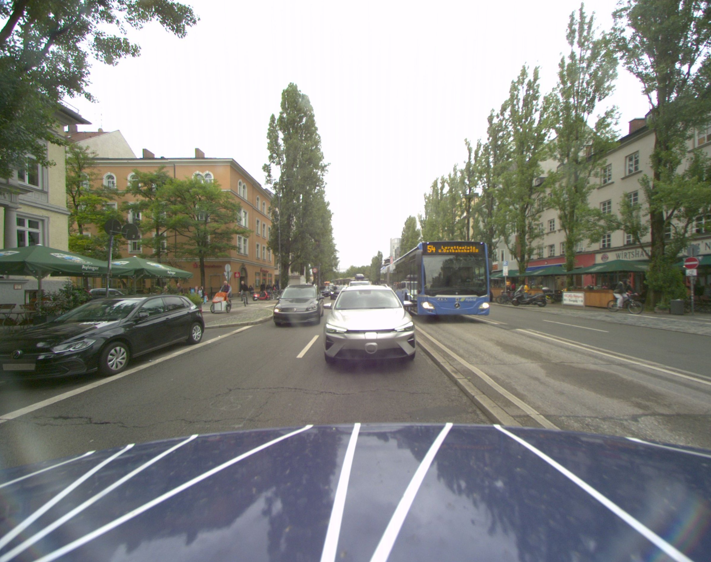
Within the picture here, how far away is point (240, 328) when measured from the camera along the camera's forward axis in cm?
1079

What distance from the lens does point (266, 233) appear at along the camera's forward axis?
4598 centimetres

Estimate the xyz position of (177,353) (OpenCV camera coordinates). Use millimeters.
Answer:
(-4720, 1915, 7219)

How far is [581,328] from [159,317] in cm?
1362

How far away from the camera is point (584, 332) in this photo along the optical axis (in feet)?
29.8

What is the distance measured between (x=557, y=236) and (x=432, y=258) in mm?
29291

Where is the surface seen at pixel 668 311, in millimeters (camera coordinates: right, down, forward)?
(15989, 1581, 13669)

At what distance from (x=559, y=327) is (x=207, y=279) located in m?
34.8

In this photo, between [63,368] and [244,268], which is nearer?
[63,368]

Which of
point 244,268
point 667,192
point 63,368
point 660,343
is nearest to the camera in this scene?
point 63,368

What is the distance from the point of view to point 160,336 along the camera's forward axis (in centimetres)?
613

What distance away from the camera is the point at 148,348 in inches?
227

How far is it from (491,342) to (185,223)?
27.8 metres

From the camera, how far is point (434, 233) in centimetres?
5009

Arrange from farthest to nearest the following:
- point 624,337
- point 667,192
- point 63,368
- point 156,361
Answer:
point 667,192
point 624,337
point 156,361
point 63,368

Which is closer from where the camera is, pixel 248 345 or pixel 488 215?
pixel 248 345

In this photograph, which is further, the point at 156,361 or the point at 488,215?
the point at 488,215

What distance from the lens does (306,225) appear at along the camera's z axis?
110ft

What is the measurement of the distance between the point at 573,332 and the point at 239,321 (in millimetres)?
13287

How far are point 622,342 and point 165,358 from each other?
40.1 ft

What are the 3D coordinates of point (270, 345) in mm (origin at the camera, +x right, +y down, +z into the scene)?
(-2435, 1850, 7716)

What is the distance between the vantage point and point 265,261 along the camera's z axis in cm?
4549

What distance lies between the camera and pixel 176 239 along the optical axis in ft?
110
